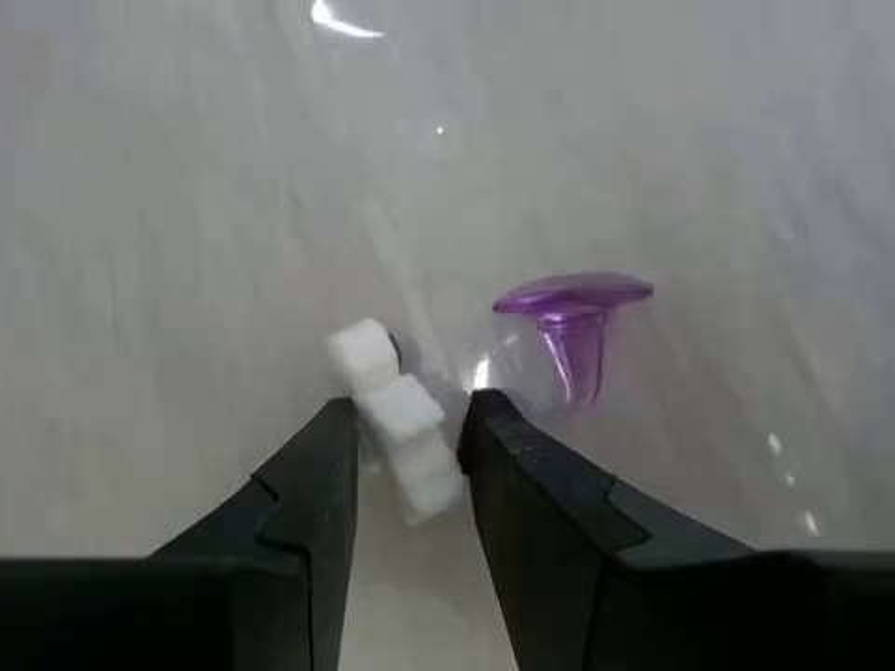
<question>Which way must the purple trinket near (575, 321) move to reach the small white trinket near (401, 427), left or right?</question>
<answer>left</answer>
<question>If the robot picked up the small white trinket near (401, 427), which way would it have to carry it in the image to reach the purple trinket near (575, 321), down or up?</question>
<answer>up</answer>
